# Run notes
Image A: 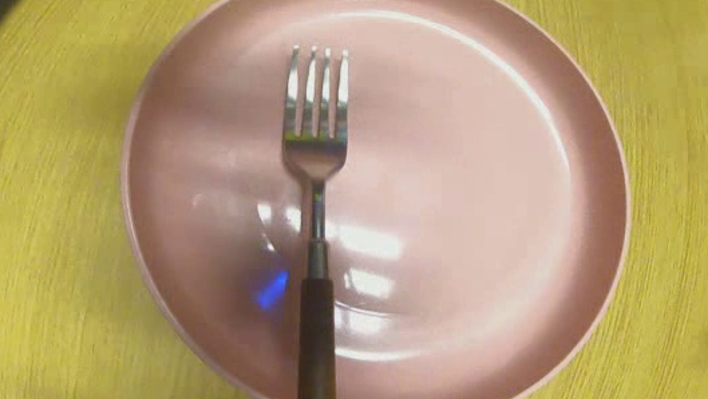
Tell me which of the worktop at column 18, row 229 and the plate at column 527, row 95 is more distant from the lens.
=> plate
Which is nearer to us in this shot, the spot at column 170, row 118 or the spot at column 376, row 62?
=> spot at column 170, row 118
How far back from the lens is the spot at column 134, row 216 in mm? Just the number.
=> 127
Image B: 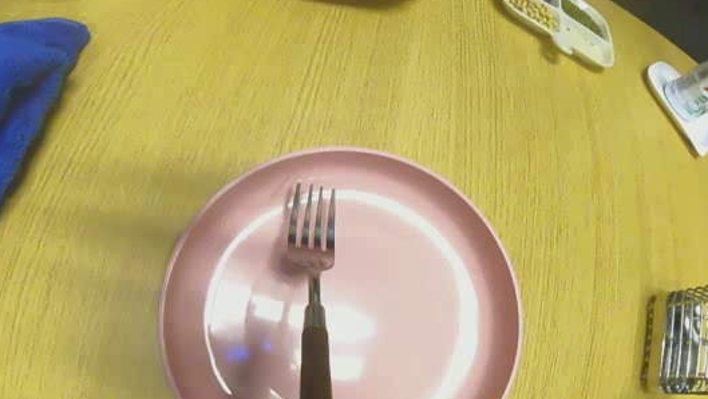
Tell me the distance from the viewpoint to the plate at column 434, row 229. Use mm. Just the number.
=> 261
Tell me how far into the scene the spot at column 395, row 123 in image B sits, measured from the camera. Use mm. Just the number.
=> 302
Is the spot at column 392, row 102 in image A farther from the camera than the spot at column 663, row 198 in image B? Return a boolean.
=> False
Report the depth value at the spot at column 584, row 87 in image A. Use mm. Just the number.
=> 177
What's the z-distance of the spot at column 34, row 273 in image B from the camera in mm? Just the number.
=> 192
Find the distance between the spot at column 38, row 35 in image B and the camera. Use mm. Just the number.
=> 185
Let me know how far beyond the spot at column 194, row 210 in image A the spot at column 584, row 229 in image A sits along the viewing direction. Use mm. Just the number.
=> 27
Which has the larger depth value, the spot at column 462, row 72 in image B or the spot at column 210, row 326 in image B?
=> spot at column 462, row 72 in image B
